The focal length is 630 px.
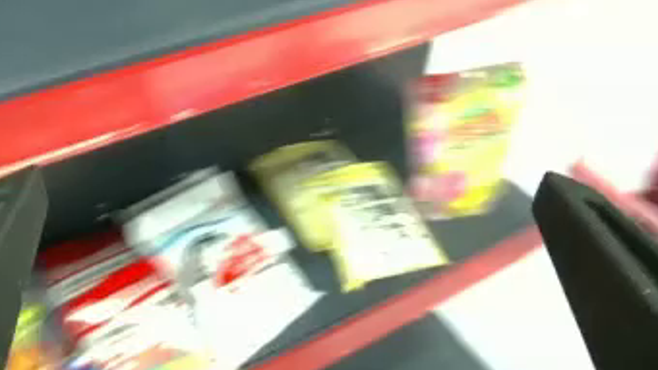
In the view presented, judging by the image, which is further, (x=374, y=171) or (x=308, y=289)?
(x=374, y=171)

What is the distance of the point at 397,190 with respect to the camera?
2.996ft

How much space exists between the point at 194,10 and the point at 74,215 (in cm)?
46.9

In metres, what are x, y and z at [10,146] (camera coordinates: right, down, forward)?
(-0.186, -0.023, 0.349)

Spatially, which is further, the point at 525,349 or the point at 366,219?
the point at 525,349

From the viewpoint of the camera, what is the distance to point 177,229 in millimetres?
748

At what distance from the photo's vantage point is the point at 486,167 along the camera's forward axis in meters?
0.859

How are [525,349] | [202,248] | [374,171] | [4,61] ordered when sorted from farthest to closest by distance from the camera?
1. [525,349]
2. [374,171]
3. [202,248]
4. [4,61]

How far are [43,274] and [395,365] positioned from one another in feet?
2.090

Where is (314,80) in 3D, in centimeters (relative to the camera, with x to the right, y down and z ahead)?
(-2.4, -14.5, 90.5)

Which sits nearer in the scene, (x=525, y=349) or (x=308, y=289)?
(x=308, y=289)

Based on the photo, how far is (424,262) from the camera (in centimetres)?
80.8

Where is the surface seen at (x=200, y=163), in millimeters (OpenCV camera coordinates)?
(-182, -28, 869)

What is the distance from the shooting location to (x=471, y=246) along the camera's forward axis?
0.848 metres

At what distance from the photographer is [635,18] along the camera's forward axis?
2517 mm

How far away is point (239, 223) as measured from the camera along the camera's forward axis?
0.775 m

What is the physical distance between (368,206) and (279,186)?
12.5 cm

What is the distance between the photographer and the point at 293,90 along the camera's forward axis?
89.1 cm

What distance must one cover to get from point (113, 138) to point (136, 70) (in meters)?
0.045

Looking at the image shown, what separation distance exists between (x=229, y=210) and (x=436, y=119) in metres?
0.279

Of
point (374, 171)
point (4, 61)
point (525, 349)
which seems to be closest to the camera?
point (4, 61)

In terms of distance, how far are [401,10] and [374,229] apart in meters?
0.398

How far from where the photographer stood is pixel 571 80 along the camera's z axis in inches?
87.17
